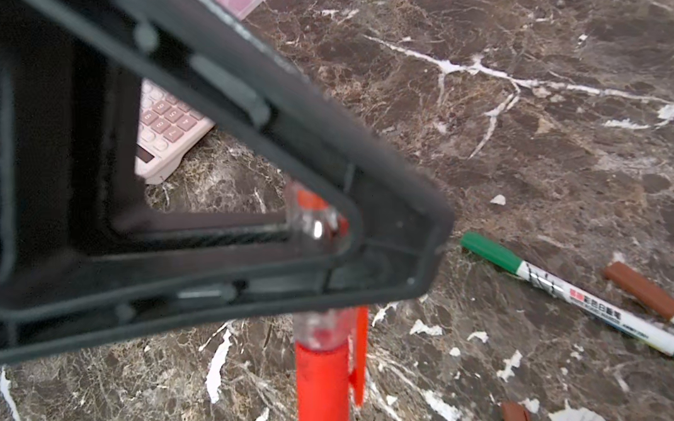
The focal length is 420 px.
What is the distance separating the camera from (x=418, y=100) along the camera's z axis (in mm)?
398

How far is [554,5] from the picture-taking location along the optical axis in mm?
420

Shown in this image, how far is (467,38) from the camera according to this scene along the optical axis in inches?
16.68

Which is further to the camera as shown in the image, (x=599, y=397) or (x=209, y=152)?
(x=209, y=152)

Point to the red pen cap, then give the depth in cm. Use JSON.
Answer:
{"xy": [324, 415], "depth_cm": 8.7}

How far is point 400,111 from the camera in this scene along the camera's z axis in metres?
0.395

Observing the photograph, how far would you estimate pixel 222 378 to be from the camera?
30.2 centimetres

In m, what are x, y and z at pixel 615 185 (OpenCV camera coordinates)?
(0.199, -0.016, 0.316)

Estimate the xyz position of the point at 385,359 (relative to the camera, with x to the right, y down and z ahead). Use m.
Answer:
(0.033, 0.096, 0.286)

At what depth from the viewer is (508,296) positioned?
0.954 ft

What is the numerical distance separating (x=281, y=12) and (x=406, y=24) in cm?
15.3

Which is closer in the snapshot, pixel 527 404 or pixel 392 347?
pixel 527 404

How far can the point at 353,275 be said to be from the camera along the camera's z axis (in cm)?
6.6

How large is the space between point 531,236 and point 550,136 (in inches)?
3.44

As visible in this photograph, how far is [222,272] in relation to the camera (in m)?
0.062

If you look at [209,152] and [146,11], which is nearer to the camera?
[146,11]

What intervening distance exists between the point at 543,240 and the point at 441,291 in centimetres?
7.9

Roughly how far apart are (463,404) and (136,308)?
249mm
